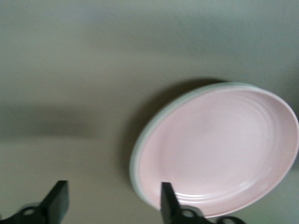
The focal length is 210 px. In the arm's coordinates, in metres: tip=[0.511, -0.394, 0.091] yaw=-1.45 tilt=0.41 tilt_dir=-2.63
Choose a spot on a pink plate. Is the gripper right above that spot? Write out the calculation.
Pink plate: at (217, 149)
Spot straight below the gripper: (104, 134)
Gap right in the image ≈ 0.141 m
Gap up in the image ≈ -0.028 m
Image right, in the arm's axes = (cos(yaw), sin(yaw)) = (cos(-1.45), sin(-1.45)) = (0.121, -0.993)
Image up, in the arm's axes = (-sin(yaw), cos(yaw)) = (0.993, 0.121)
Move = gap right × image right + gap up × image up = 0.141 × (0.121, -0.993) + (-0.028) × (0.993, 0.121) = (-0.011, -0.143) m
New position = tip + move = (0.511, -0.394) + (-0.011, -0.143) = (0.500, -0.537) m
Distance to move = √((-0.011)² + (-0.143)²) = 0.143 m
Lined up (within 0.02 m)? 0.143 ≥ 0.02, so no
